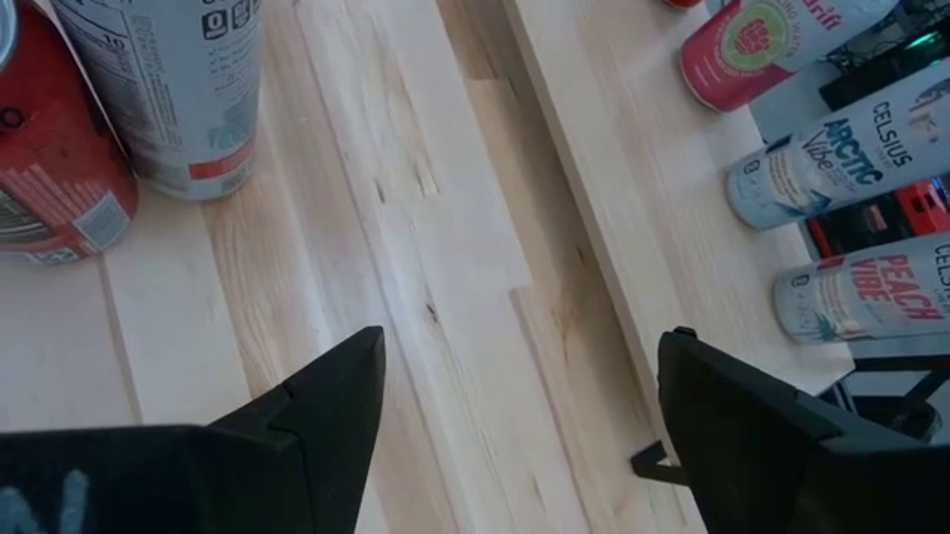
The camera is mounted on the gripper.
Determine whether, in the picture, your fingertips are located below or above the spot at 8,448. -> above
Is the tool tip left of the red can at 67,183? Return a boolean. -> false
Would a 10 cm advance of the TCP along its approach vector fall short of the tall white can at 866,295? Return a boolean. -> true
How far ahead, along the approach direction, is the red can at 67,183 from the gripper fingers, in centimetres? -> approximately 6.2 cm
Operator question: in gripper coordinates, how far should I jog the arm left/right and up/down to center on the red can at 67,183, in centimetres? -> 15.1 cm to the left; 2.8 cm up
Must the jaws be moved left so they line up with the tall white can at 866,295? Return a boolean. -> false
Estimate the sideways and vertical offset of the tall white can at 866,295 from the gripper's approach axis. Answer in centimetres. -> 21.9 cm to the right; 5.8 cm down
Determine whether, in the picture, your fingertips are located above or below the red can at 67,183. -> below
